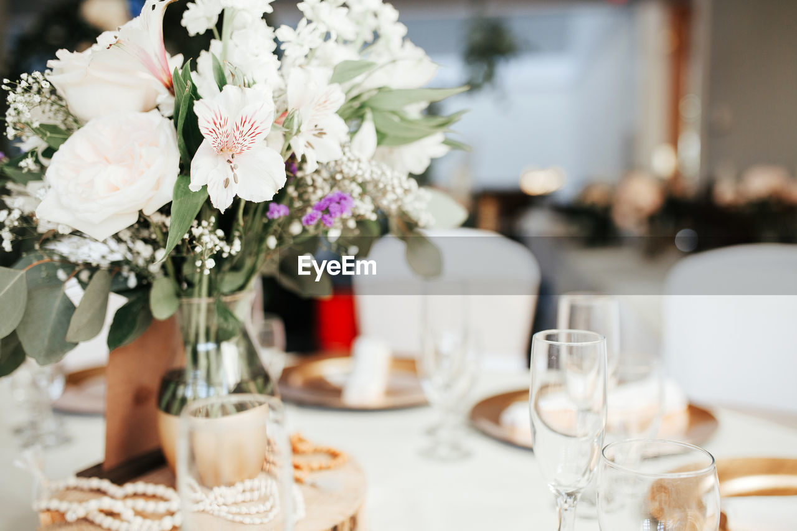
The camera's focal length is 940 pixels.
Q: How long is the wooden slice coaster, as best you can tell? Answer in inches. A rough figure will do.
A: 12 inches
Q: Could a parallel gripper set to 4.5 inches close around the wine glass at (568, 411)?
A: yep
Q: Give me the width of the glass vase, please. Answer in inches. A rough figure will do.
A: 4 inches
